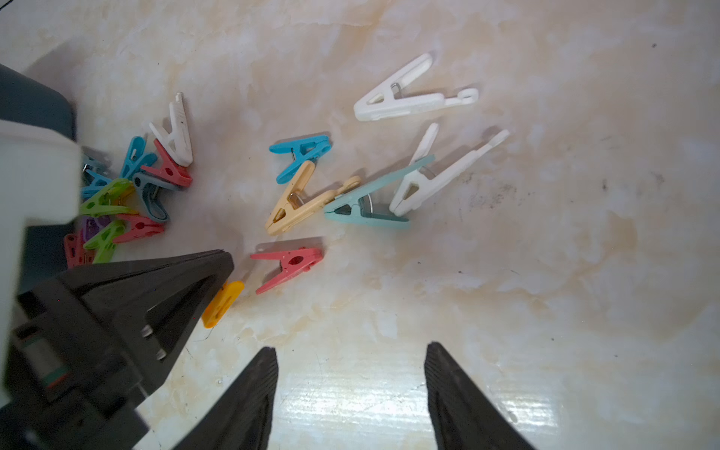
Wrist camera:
### Which one is deeper in the image, the point at column 153, row 294 or the point at column 194, row 118?
The point at column 194, row 118, I'd say.

### What depth does the camera see the point at column 375, row 152 at?
7.4 in or so.

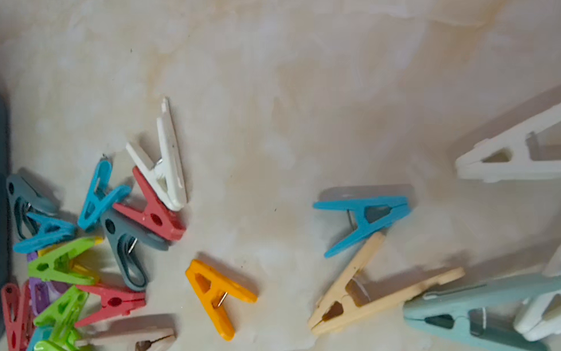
### Which one is deeper in the image, the point at column 190, row 139 or the point at column 277, row 298?
The point at column 190, row 139, I'd say.

### What depth does the camera see the point at column 475, row 271 at?
7.2 in or so.

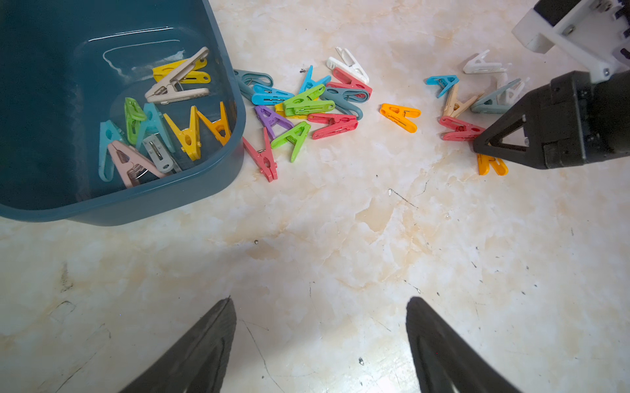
### Which one is deeper in the image, the point at column 293, row 35 or the point at column 169, row 296?
The point at column 293, row 35, I'd say.

### What depth does the camera see the point at column 168, row 192 at?
6.1 in or so.

